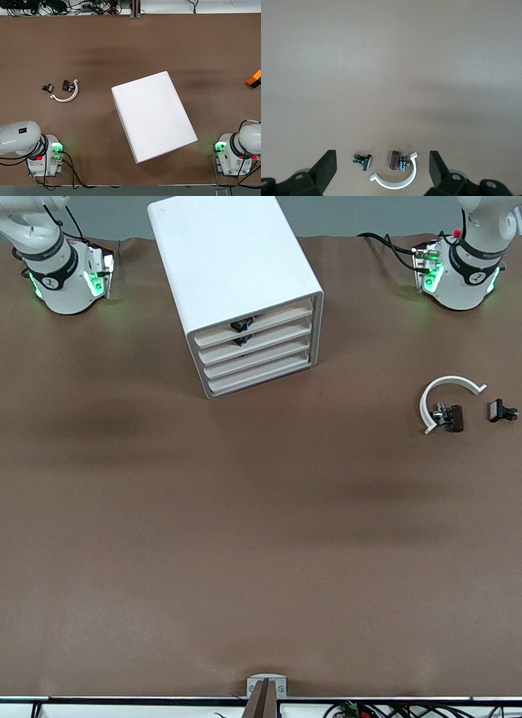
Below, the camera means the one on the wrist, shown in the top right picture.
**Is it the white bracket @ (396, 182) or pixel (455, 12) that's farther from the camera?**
the white bracket @ (396, 182)

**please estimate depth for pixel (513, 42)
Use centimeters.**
50.6 centimeters

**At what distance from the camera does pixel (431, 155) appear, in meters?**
0.139 meters

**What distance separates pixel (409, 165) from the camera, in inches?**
22.6 inches

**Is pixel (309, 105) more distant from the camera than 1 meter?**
no

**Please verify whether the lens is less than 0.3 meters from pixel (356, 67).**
no

